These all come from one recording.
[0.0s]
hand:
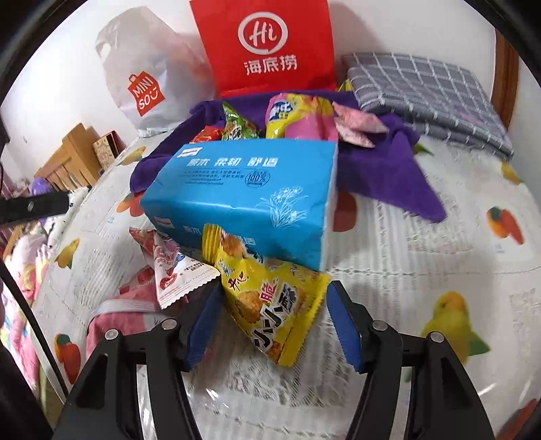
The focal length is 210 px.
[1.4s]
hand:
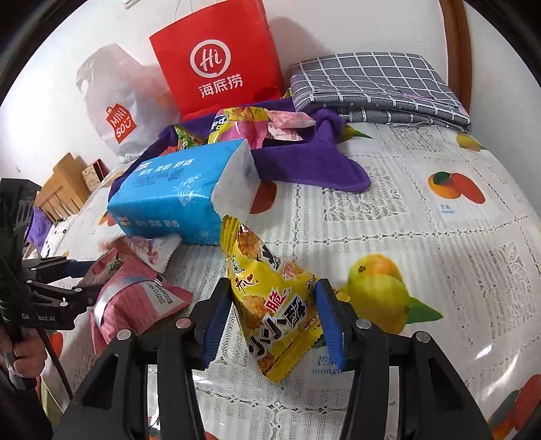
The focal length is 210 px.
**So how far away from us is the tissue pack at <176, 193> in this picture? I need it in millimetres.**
145

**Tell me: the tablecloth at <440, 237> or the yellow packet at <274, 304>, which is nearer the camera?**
yellow packet

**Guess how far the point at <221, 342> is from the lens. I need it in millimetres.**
120

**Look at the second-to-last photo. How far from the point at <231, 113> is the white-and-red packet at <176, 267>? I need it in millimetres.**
198

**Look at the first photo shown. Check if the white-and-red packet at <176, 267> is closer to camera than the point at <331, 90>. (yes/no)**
yes

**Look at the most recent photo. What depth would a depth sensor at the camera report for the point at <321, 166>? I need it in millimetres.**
192

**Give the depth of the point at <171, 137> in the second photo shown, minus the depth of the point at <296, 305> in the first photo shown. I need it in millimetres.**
257

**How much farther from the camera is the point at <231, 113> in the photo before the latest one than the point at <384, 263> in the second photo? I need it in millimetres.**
90

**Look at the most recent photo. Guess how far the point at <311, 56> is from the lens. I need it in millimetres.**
353

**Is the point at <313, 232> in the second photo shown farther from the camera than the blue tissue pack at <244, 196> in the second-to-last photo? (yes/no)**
yes

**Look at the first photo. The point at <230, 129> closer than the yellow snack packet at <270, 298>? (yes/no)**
no

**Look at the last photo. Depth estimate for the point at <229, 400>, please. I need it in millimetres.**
93

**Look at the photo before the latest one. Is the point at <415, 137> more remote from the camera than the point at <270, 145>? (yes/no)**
yes

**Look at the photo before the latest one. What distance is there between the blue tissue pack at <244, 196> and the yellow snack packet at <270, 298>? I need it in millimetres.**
62

